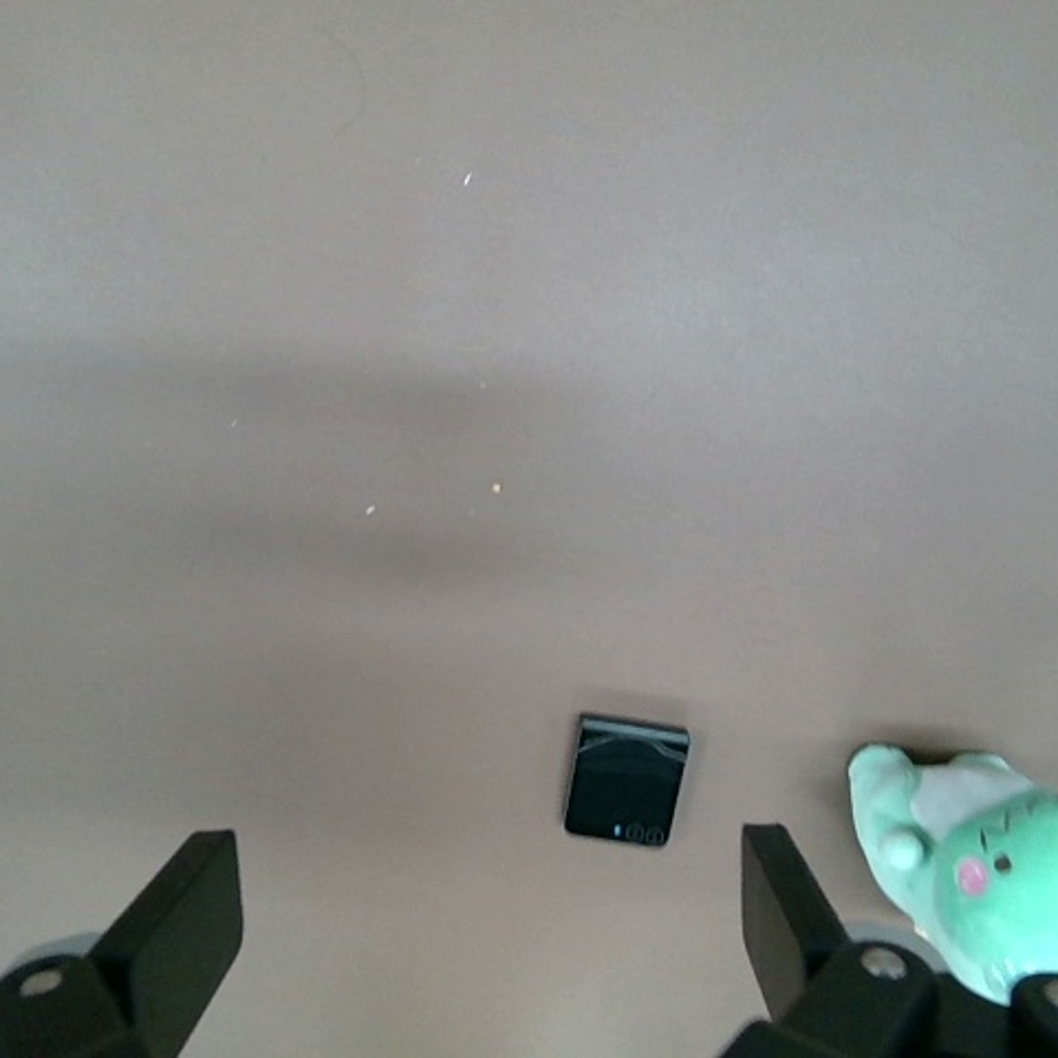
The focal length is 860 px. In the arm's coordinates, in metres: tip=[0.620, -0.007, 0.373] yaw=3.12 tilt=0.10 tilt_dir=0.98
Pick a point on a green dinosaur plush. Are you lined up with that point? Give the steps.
Green dinosaur plush: at (1019, 880)
Going straight down, the gripper lands at: (556, 509)
Error right in the image: about 0.223 m
Error up in the image: about -0.153 m
Image right, in the arm's axes = (cos(yaw), sin(yaw)) = (cos(3.12), sin(3.12)) = (-1.000, 0.022)
Image up, in the arm's axes = (-sin(yaw), cos(yaw)) = (-0.022, -1.000)
Move = error right * image right + error up * image up = 0.223 * (-1.000, 0.022) + (-0.153) * (-0.022, -1.000) = (-0.220, 0.158) m
Target = tip + move = (0.620, -0.007) + (-0.220, 0.158) = (0.400, 0.151) m
Length of the move = sqrt((-0.220)^2 + 0.158^2) = 0.271 m
Lined up (within 0.02 m)? 0.271 >= 0.02, so no
